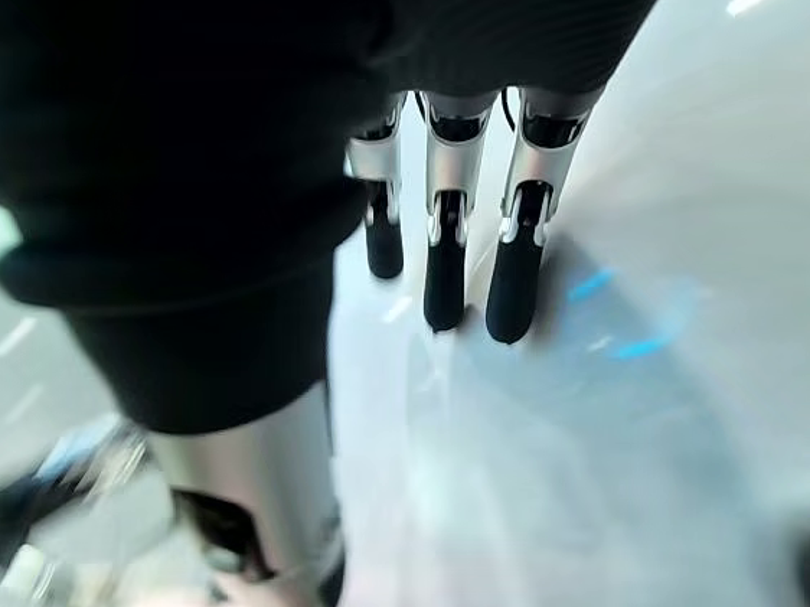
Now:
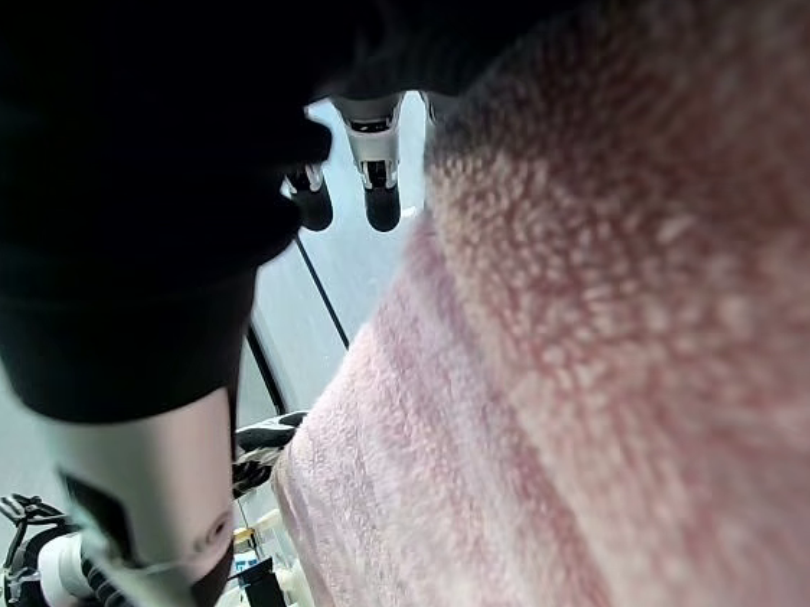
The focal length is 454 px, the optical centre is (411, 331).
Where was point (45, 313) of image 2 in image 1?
on the gripper
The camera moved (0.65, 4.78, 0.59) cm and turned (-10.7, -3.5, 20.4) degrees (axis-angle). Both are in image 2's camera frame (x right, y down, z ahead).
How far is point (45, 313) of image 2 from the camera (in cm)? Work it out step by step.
In image 1: it moves with the camera, so can't triangulate
Depth by eye ≈ 5.6 cm
